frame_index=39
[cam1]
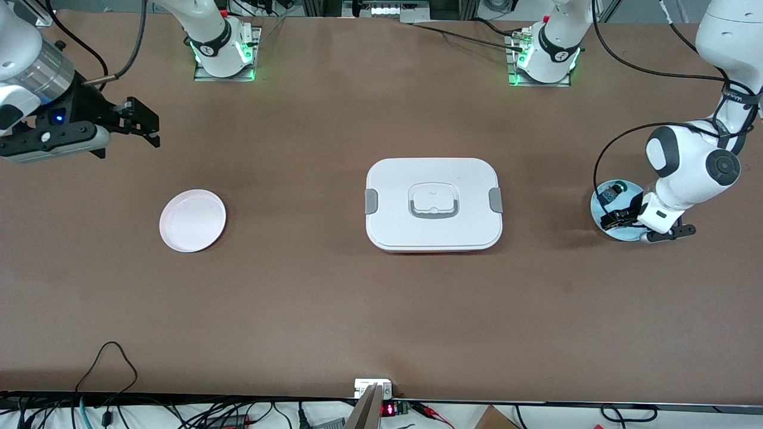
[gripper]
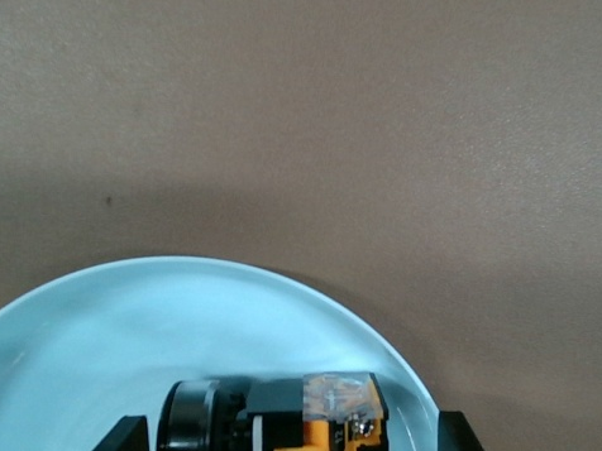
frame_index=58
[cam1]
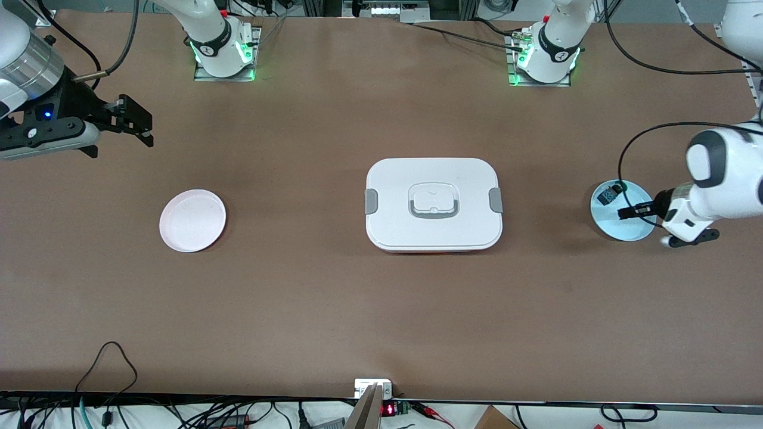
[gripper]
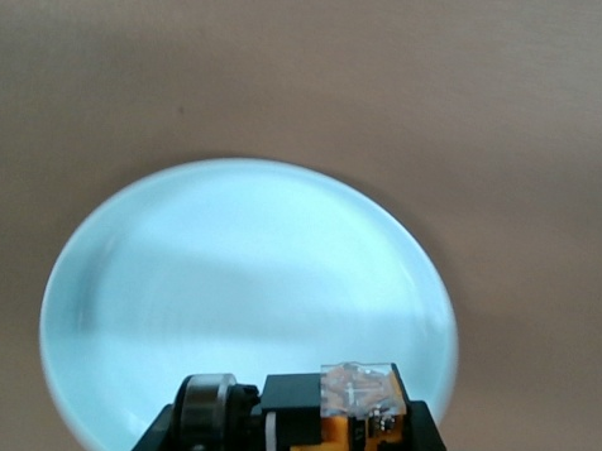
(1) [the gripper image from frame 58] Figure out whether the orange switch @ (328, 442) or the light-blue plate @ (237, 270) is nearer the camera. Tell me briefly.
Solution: The closer one is the orange switch.
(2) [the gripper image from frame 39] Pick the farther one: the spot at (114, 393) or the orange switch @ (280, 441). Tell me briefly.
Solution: The spot at (114, 393), it's more distant.
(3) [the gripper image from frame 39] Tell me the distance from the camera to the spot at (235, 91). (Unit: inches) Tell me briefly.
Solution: Maybe 6.3 inches.
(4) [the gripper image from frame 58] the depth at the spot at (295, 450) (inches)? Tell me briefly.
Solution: That's 5.0 inches.
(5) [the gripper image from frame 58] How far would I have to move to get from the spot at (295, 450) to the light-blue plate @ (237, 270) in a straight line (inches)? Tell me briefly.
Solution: About 4.2 inches apart.
